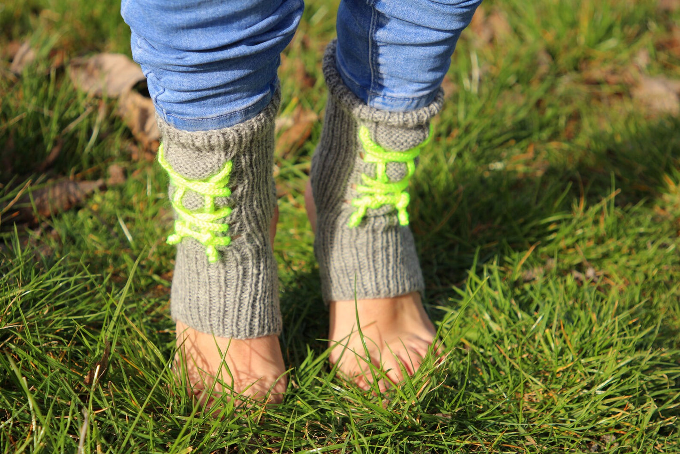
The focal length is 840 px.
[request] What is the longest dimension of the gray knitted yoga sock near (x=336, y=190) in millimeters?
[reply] 231 mm
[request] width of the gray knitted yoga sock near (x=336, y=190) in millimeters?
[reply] 85 mm
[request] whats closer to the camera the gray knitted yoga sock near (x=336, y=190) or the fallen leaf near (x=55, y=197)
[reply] the gray knitted yoga sock
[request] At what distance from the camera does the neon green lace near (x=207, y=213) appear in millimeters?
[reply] 650 mm
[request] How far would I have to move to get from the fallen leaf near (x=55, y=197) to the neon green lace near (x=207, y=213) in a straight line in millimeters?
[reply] 303 mm
